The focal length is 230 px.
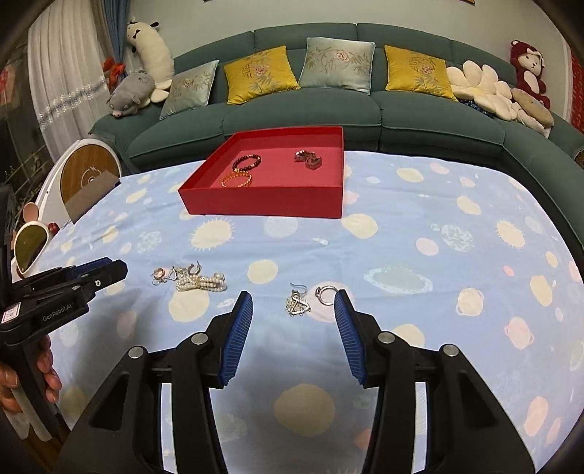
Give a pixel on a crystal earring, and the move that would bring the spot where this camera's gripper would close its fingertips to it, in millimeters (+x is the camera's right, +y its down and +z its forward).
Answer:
[298, 305], offset (5, 29, 79)

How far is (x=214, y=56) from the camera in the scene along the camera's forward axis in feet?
3.871

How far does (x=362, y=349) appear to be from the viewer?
0.238 feet

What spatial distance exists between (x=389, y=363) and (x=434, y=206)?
0.297m

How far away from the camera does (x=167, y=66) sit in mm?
1234

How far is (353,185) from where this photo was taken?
1.116 feet

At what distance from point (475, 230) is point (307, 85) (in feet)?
4.017

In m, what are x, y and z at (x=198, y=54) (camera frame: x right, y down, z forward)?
(-0.719, -1.402, 1.182)

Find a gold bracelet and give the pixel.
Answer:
(237, 179)

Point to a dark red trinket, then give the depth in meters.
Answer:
(308, 159), 0.411 meters

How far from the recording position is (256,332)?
0.631ft

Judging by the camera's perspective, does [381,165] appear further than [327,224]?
Yes

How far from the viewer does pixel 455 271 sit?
8.00 inches

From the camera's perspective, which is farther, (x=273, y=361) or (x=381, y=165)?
(x=381, y=165)

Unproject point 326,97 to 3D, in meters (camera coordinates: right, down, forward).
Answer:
(0.158, -0.645, 0.890)

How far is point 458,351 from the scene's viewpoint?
0.194 feet

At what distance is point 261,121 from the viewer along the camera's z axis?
2.884ft

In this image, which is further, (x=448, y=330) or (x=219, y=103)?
(x=219, y=103)

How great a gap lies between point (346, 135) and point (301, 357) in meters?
0.895

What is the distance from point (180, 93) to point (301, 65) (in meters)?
0.805

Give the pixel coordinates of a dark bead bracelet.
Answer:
(248, 161)

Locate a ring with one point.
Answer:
[326,292]
